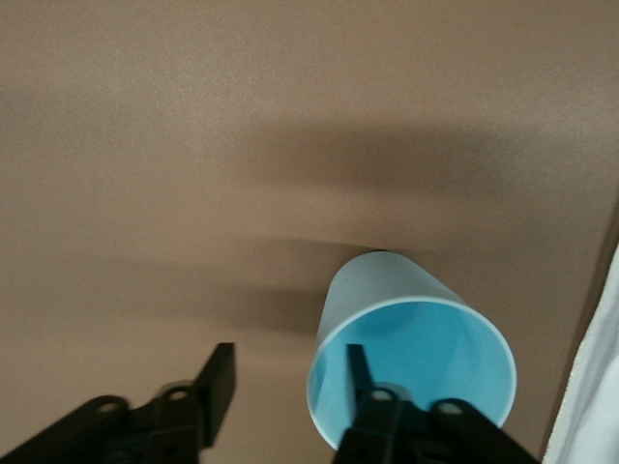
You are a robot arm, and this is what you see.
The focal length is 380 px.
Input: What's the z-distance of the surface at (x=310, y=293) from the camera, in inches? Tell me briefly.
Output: The distance between the lens and the surface at (x=310, y=293) is 8.4in.
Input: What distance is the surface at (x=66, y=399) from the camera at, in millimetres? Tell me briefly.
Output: The surface at (x=66, y=399) lies at roughly 235mm from the camera.
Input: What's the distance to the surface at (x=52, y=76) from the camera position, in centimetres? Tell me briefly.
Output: The depth of the surface at (x=52, y=76) is 18.4cm.
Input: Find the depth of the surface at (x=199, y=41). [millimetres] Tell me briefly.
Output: From the lens, the surface at (x=199, y=41) is about 180mm away.
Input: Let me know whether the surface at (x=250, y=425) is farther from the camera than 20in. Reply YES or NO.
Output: NO
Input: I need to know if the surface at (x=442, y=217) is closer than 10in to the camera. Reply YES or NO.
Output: YES
